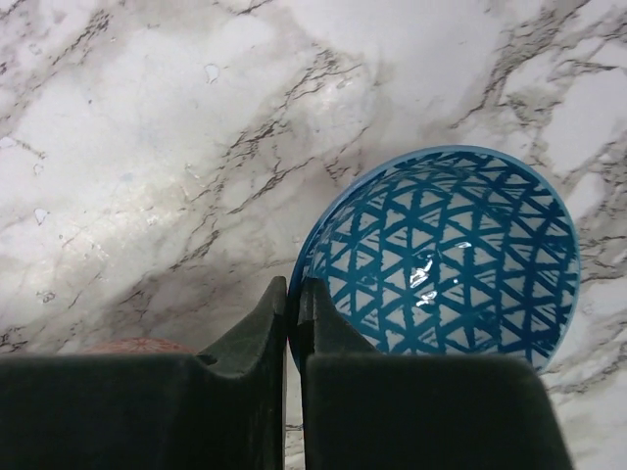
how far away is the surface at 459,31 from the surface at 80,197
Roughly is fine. approx. 189 mm
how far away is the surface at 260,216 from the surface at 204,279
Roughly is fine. approx. 43 mm
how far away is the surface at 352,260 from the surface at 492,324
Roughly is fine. approx. 72 mm
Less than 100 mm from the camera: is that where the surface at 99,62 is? no
